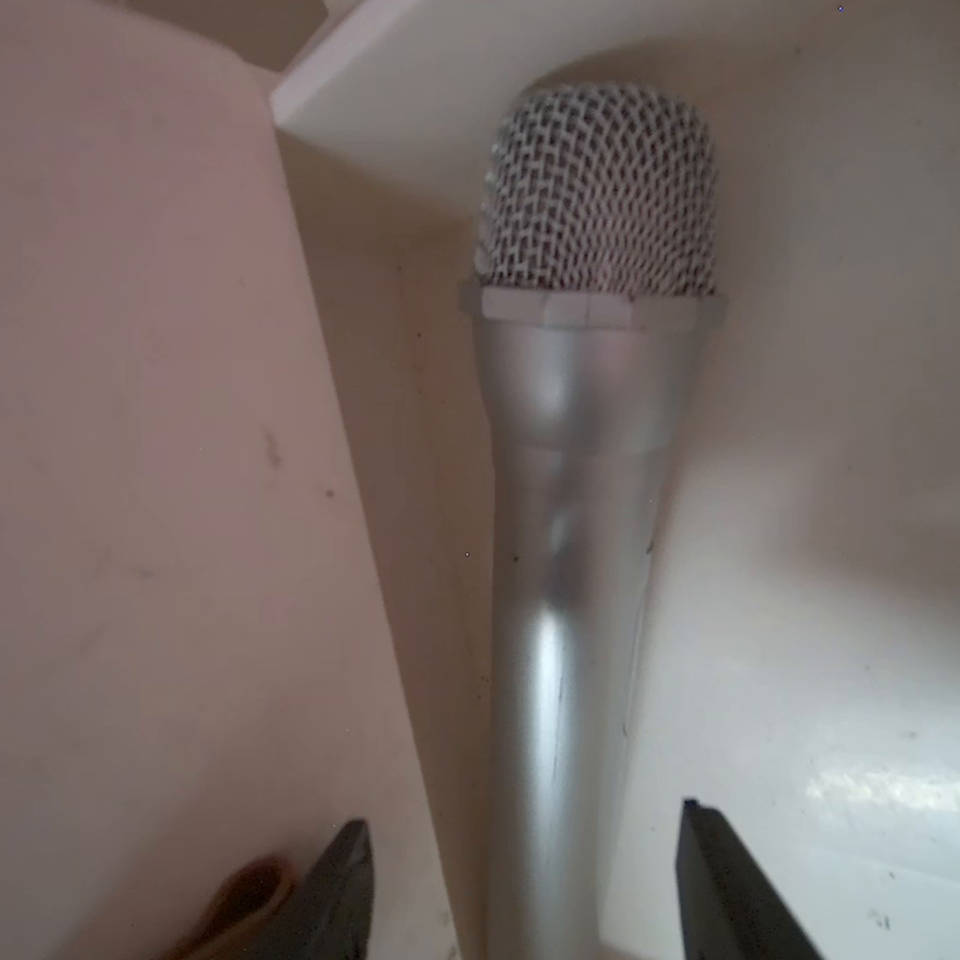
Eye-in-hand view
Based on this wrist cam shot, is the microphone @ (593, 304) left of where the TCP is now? no
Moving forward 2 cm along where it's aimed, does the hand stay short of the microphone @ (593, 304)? yes
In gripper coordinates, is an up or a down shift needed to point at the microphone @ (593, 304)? up
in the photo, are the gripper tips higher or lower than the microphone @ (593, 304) lower
